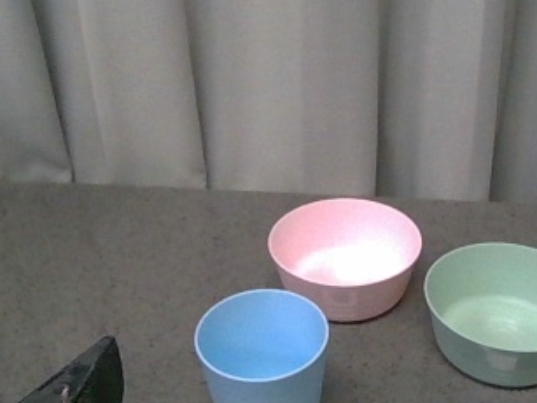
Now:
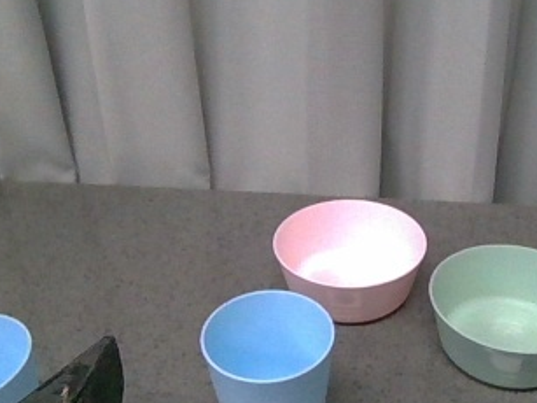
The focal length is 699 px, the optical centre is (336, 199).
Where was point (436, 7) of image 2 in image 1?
[431, 6]
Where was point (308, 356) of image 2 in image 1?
[303, 355]
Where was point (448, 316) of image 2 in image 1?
[443, 314]
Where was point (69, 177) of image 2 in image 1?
[64, 177]
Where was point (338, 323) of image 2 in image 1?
[333, 322]
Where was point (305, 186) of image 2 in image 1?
[301, 185]
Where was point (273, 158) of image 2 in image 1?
[269, 157]
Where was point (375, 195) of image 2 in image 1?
[371, 194]
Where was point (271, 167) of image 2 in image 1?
[267, 166]
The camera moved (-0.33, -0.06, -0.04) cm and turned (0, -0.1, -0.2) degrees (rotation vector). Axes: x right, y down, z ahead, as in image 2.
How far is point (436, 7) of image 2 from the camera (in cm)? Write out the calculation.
In image 1: (431, 6)
Lens distortion: small
Corrected for the turn = (431, 6) rotated by (0, 0.1, 0.2) degrees = (433, 6)
Disparity in x = 433 - 436 = -3 px, too small to triangulate
Depth ≈ 61.0 cm
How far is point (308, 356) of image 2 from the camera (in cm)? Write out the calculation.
In image 1: (303, 355)
Lens distortion: small
Corrected for the turn = (303, 355) rotated by (0, 0.1, 0.2) degrees = (304, 355)
Disparity in x = 304 - 308 = -4 px, too small to triangulate
Depth ≈ 44.0 cm
